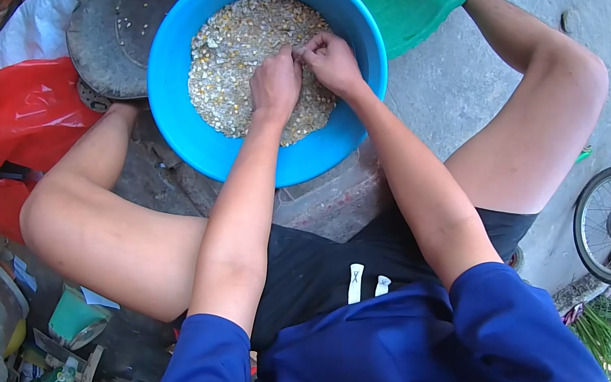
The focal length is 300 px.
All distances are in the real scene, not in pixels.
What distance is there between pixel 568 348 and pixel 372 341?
18.0 cm

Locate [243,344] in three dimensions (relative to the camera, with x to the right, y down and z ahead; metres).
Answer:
(-0.063, 0.144, 0.259)

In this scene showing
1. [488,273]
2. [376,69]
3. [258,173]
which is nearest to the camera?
[488,273]

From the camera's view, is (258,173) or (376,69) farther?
(376,69)

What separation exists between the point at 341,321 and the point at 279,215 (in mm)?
241

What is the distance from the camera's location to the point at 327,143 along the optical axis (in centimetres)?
56.4

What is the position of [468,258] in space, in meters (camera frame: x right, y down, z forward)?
(0.154, 0.062, 0.251)

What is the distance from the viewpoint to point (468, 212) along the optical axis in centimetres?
29.2

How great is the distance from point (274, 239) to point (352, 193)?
135 millimetres

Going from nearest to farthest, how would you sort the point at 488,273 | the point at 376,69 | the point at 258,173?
the point at 488,273, the point at 258,173, the point at 376,69

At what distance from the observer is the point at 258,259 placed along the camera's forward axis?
0.336 m

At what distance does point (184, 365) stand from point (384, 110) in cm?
38.3

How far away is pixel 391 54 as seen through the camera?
1.852 feet

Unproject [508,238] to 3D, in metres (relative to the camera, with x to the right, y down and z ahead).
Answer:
(0.269, 0.060, 0.334)

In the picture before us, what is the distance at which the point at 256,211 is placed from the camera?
14.08 inches

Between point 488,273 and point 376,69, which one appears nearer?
point 488,273

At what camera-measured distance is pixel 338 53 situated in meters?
0.454

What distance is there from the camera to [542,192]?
0.984ft

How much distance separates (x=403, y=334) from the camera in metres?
0.276

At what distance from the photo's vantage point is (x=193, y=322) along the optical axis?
25.5cm

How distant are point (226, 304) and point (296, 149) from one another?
0.381 m

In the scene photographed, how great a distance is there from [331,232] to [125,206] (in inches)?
12.65
